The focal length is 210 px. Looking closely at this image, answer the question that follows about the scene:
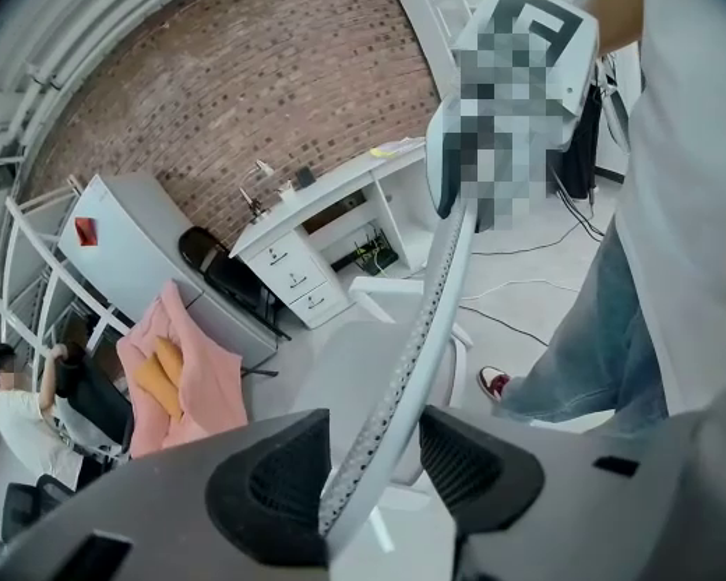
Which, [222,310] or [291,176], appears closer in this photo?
[222,310]

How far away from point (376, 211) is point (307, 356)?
1120 mm

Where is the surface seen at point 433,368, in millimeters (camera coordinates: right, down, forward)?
(32, 35, 90)

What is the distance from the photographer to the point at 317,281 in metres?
1.294

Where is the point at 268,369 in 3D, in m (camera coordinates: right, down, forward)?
(-0.678, 0.559, 1.387)

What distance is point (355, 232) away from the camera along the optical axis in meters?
1.692

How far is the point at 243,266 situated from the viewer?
1416 millimetres

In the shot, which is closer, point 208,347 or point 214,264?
point 208,347

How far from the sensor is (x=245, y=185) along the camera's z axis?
4.304 feet

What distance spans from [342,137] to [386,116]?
37.1cm

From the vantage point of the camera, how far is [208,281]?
1.100m

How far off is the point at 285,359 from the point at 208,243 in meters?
0.955

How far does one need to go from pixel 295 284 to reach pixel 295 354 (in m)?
0.498

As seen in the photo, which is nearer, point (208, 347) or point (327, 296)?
point (208, 347)

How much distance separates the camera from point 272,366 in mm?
1389

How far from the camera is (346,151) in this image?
1.406 m

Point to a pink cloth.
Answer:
(172,373)

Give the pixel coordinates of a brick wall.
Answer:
(243,81)

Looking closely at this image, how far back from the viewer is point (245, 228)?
1.468m
